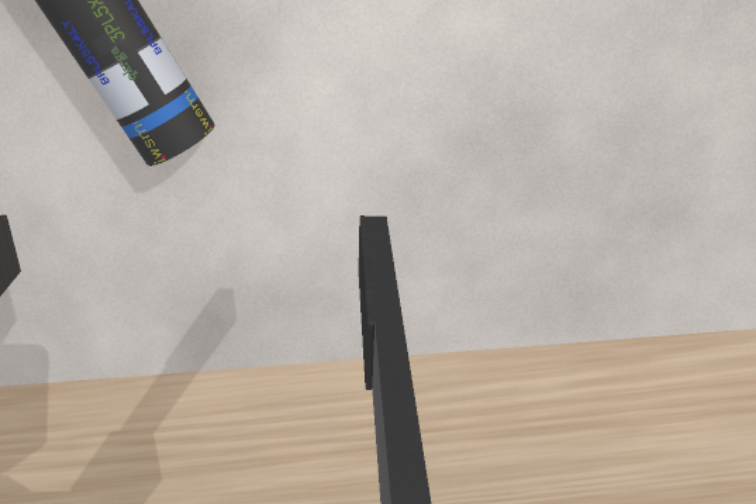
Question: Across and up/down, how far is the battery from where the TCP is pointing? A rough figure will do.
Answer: 3 centimeters to the left; 3 centimeters up

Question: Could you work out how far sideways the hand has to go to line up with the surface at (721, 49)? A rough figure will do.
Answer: 13 centimeters to the right

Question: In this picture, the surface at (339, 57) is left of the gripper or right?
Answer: Right

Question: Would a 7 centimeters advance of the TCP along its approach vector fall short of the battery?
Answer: No

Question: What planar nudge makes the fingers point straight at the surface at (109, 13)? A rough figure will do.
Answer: 3 centimeters to the left; 3 centimeters up

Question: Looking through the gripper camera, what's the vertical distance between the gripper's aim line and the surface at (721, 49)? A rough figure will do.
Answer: 2 centimeters up

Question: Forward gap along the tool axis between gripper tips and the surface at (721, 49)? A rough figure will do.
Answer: Approx. 7 centimeters

